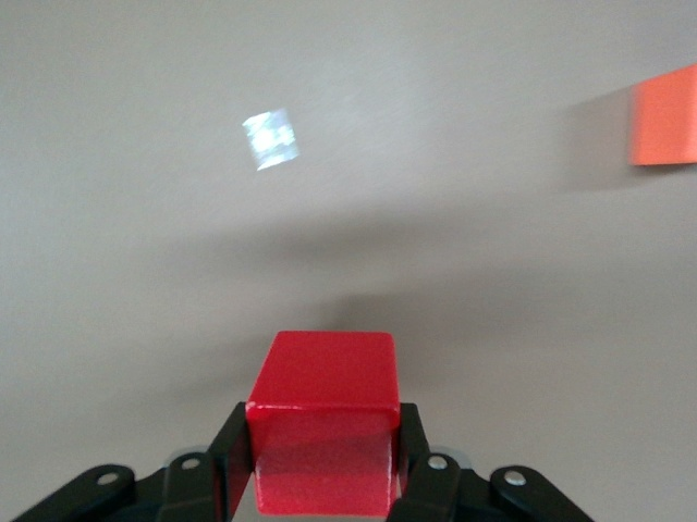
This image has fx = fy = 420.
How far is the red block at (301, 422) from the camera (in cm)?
13.4
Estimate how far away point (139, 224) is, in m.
0.262
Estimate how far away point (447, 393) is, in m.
0.291
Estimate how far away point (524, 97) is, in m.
0.251
